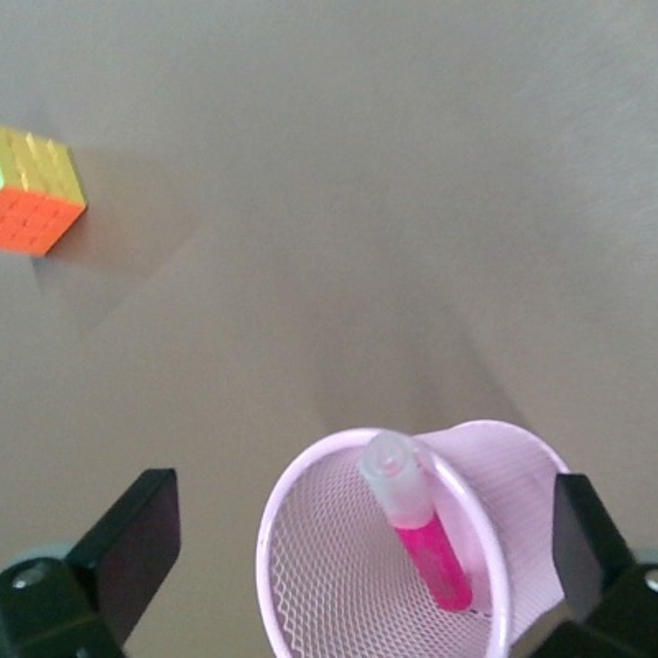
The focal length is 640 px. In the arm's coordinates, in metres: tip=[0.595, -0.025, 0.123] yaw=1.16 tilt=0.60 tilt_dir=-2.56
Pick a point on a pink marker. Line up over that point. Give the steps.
Pink marker: pixel (430, 543)
Going straight down, the gripper lands at: (412, 499)
Offset right in the picture ≈ -0.009 m (measured in the arm's xy plane; from this camera angle, the point appears right of the landing spot)
Offset up in the picture ≈ -0.018 m
Picture right, in the arm's axes = (cos(yaw), sin(yaw)) = (cos(1.16), sin(1.16)) = (0.399, 0.917)
Picture up, in the arm's axes = (-sin(yaw), cos(yaw)) = (-0.917, 0.399)
Move = offset right × picture right + offset up × picture up = -0.009 × (0.399, 0.917) + (-0.018) × (-0.917, 0.399) = (0.013, -0.015) m
Goal = tip + move = (0.595, -0.025) + (0.013, -0.015) = (0.608, -0.040) m
Length of the move = √(0.013² + (-0.015)²) = 0.01985 m
Lined up to begin with (within 0.02 m)? 0.01985 < 0.02, so yes
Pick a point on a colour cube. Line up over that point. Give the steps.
Colour cube: pixel (13, 188)
Going straight down, the gripper lands at: (412, 499)
Offset right in the picture ≈ -0.306 m
Offset up in the picture ≈ 0.167 m
Picture right, in the arm's axes = (cos(yaw), sin(yaw)) = (cos(1.16), sin(1.16)) = (0.399, 0.917)
Picture up, in the arm's axes = (-sin(yaw), cos(yaw)) = (-0.917, 0.399)
Move = offset right × picture right + offset up × picture up = -0.306 × (0.399, 0.917) + 0.167 × (-0.917, 0.399) = (-0.275, -0.214) m
Goal = tip + move = (0.595, -0.025) + (-0.275, -0.214) = (0.320, -0.239) m
Length of the move = √((-0.275)² + (-0.214)²) = 0.348 m
Lined up to begin with (within 0.02 m)? 0.348 ≥ 0.02, so no
